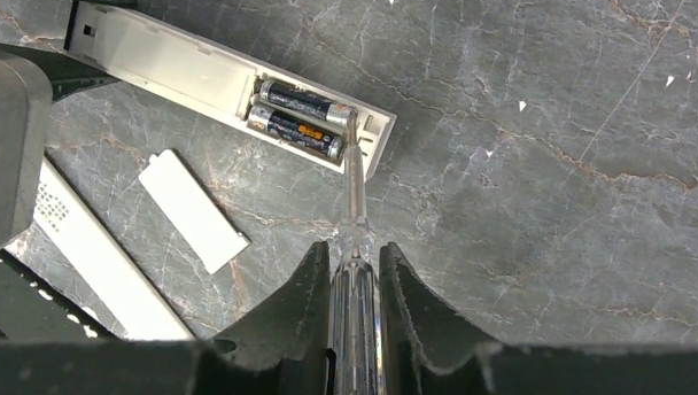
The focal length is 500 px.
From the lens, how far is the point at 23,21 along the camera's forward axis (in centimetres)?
25.4

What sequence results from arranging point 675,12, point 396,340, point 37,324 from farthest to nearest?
point 37,324, point 675,12, point 396,340

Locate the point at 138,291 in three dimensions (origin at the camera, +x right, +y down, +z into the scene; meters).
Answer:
(-0.110, 0.049, 0.261)

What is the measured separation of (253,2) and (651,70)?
6.78 inches

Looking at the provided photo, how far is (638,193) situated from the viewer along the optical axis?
0.20 m

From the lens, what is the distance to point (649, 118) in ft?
0.65

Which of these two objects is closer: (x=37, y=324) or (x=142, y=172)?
(x=142, y=172)

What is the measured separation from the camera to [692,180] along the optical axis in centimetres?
19.8

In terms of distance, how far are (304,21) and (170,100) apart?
2.71 inches

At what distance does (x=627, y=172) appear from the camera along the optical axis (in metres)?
0.20

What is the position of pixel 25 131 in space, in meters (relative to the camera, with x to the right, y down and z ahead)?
(-0.063, -0.013, 0.098)

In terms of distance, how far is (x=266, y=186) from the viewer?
9.40 inches

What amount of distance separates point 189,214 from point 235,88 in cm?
7.2

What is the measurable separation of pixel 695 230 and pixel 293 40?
0.19 m

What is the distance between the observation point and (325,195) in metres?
0.23

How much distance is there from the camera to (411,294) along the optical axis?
100 mm

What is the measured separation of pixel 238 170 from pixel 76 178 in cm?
9.2

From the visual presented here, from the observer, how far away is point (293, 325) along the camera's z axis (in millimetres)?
86

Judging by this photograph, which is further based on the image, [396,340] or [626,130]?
[626,130]

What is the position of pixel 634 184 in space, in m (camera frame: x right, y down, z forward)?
(0.119, -0.006, 0.203)

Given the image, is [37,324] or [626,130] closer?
[626,130]

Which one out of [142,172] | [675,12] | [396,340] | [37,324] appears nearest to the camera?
[396,340]

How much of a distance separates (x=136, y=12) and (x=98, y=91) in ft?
0.18
